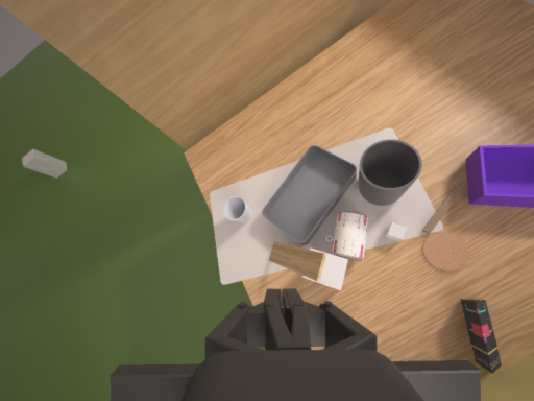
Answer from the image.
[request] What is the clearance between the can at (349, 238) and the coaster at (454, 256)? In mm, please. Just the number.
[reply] 132
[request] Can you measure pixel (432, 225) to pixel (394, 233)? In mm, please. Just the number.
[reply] 93
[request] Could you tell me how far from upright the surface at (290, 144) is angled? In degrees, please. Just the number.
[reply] 90
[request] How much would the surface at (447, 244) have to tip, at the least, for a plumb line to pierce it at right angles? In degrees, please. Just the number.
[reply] 0
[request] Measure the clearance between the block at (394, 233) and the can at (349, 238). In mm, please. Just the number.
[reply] 46
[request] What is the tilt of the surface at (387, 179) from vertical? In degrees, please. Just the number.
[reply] 90
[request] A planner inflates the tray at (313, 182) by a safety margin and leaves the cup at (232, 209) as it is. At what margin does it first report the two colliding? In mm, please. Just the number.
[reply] 41
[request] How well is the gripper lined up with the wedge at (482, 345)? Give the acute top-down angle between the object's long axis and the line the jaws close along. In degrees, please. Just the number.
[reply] 88
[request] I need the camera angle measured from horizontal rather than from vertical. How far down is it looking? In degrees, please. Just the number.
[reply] 65
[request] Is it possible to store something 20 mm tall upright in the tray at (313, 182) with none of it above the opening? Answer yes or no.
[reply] Yes.
